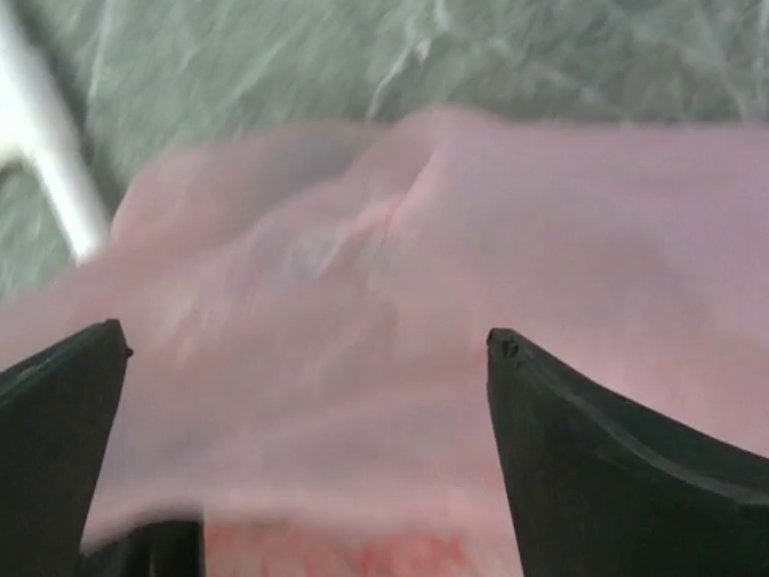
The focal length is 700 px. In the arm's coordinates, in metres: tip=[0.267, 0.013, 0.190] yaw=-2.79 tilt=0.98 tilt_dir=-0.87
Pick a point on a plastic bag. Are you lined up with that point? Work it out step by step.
Plastic bag: pixel (492, 235)
Going straight down, the gripper lands at: (432, 315)
Error right in the picture ≈ 0.018 m
Error up in the picture ≈ 0.025 m
Picture right, in the arm's axes = (cos(yaw), sin(yaw)) = (cos(-2.79), sin(-2.79)) = (-0.939, -0.344)
Picture up, in the arm's axes = (-sin(yaw), cos(yaw)) = (0.344, -0.939)
Move = error right × picture right + error up × picture up = 0.018 × (-0.939, -0.344) + 0.025 × (0.344, -0.939) = (-0.008, -0.030) m
Target = tip + move = (0.267, 0.013) + (-0.008, -0.030) = (0.259, -0.017) m
Length of the move = √((-0.008)² + (-0.030)²) = 0.031 m
Lined up (within 0.02 m)? 0.031 ≥ 0.02, so no
